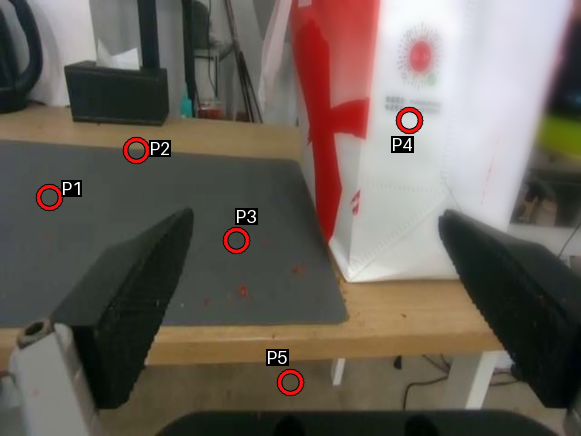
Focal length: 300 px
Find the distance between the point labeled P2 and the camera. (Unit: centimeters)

The camera is 58.4 centimeters from the point labeled P2.

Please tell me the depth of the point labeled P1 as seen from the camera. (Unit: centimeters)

Its depth is about 40.9 centimeters.

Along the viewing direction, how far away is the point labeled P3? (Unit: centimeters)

38.4 centimeters, roughly.

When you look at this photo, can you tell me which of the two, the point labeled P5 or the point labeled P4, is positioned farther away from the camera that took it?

The farther one is the point labeled P5.

